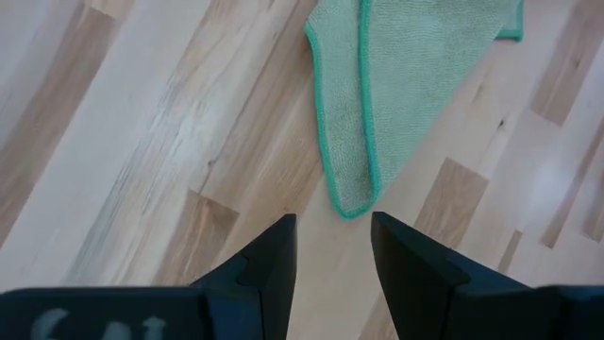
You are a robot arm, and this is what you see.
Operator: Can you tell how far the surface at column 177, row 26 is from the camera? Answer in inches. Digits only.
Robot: 8.5
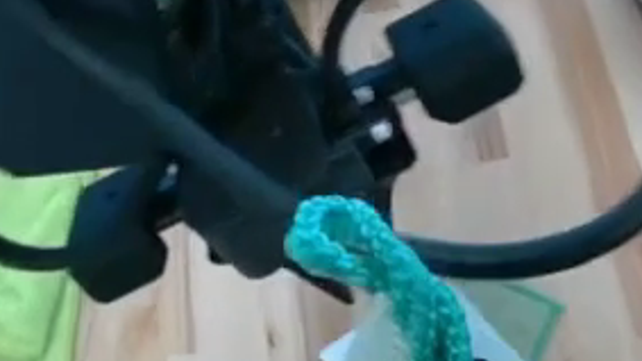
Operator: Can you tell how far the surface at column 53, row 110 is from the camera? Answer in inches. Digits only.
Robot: 7.1
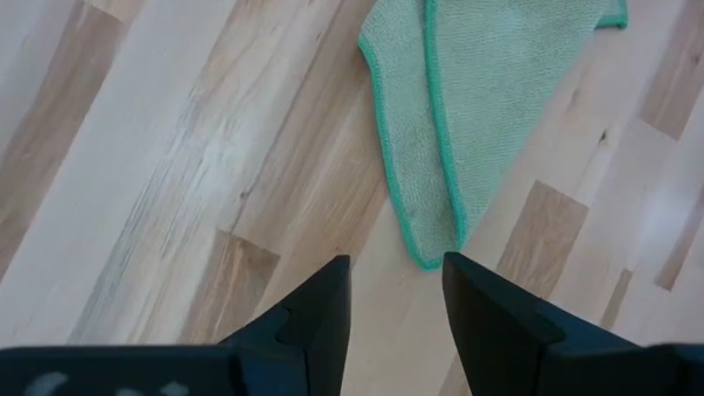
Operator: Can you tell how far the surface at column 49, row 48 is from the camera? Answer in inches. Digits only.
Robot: 8.3
